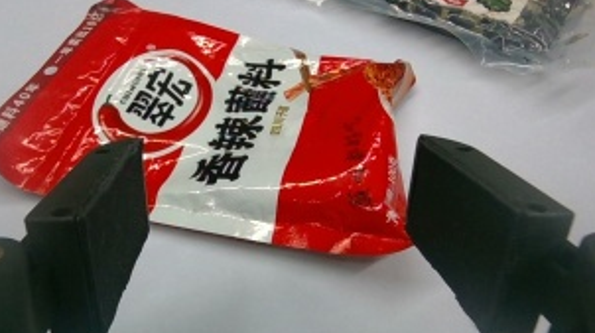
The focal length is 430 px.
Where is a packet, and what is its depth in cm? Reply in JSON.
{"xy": [259, 119], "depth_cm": 23.4}
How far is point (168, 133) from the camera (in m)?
0.231
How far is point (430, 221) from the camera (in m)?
0.102
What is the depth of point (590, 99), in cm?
26.5
